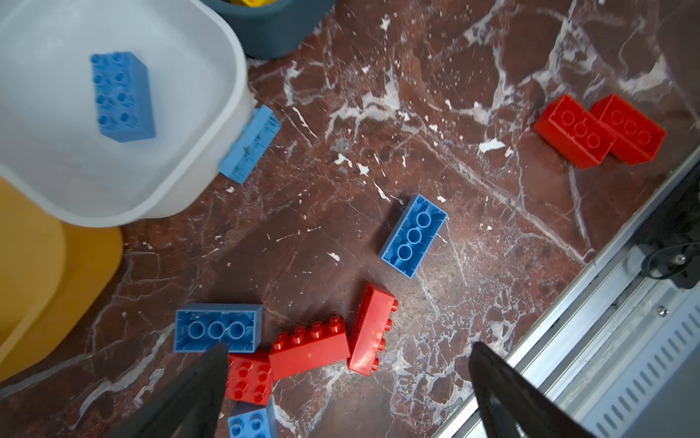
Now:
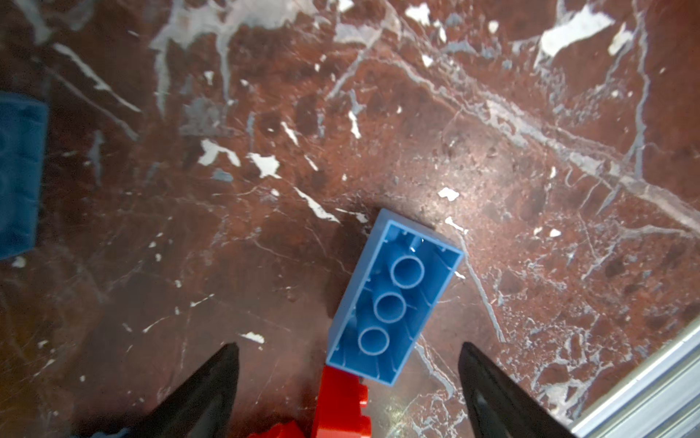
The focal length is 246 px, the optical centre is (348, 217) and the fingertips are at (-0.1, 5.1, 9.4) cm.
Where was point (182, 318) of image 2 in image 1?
[300, 237]
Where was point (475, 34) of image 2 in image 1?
[454, 138]
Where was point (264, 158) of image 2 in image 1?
[363, 166]
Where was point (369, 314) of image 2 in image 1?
[404, 236]
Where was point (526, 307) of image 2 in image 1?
[477, 267]
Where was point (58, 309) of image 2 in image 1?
[237, 218]
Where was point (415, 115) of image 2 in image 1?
[429, 163]
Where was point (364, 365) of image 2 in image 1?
[399, 264]
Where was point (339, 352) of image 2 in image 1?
[389, 253]
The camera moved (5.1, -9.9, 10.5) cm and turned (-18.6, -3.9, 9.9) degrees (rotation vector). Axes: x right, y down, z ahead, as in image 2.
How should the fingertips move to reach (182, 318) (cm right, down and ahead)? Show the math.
Same point in image 1: (300, 237)
Lens distortion: small
With the camera's turn undone = (300, 237) rotated by (18.6, 3.9, -9.9) degrees = (314, 163)
Disparity in y = 163 - 318 = -155 px
Pixels from centre = 163 - 217 = -54 px
Depth = (focal length * move down - pixels from centre * move ahead) / disparity = (246 * (-9.9) - (-54) * 10.5) / (-155) = (-2435.4 - (-567)) / (-155) = -1868.4 / (-155) = 12.1 cm
Right of the camera ≈ -8.2 cm
Down from the camera ≈ 4.6 cm
From the fingertips = (right, down, depth) - fingertips = (-8.2, 4.6, 12.1) - (-0.1, 5.1, 9.4) = (-8.1, -0.5, 2.7) cm
Between the fingers? no
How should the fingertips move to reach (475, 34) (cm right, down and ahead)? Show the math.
Same point in image 1: (454, 138)
Lens distortion: small, but non-square pixels can throw off triangulation
Depth by eye ≈ 9.6 cm
Right of the camera ≈ 5.0 cm
Down from the camera ≈ -6.7 cm
From the fingertips = (right, down, depth) - fingertips = (5.0, -6.7, 9.6) - (-0.1, 5.1, 9.4) = (5.1, -11.8, 0.2) cm
Between the fingers? no
